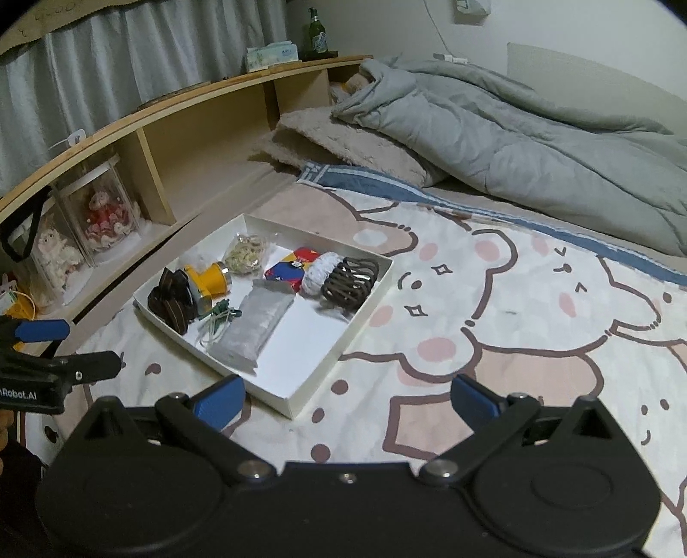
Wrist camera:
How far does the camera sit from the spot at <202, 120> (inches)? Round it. 33 in.
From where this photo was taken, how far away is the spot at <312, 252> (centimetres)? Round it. 54 cm.
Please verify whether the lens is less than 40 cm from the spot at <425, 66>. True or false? False.
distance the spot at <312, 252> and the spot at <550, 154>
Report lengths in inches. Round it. 25 in.
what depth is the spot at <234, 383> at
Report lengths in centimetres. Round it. 11 cm.
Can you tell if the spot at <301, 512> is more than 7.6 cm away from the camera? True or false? False.
